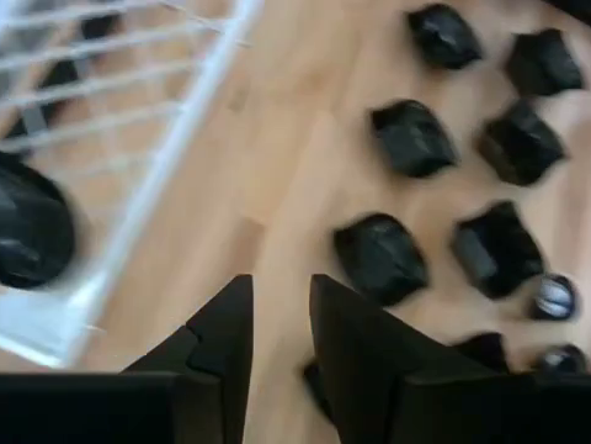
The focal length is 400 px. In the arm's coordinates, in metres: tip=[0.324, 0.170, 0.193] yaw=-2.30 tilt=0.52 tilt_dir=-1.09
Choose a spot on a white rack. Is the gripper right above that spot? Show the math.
White rack: at (3, 38)
Where the gripper would land: (203, 285)
Gap right in the image ≈ -0.127 m
Gap up in the image ≈ 0.138 m
Image right, in the arm's axes = (cos(yaw), sin(yaw)) = (cos(-2.30), sin(-2.30)) = (-0.666, -0.746)
Image up, in the arm's axes = (-sin(yaw), cos(yaw)) = (0.746, -0.666)
Move = gap right * image right + gap up * image up = -0.127 * (-0.666, -0.746) + 0.138 * (0.746, -0.666) = (0.188, 0.003) m
Goal = tip + move = (0.324, 0.170) + (0.188, 0.003) = (0.512, 0.173) m
Distance to move = sqrt(0.188^2 + 0.003^2) = 0.188 m
Lined up (within 0.02 m)? 0.188 >= 0.02, so no
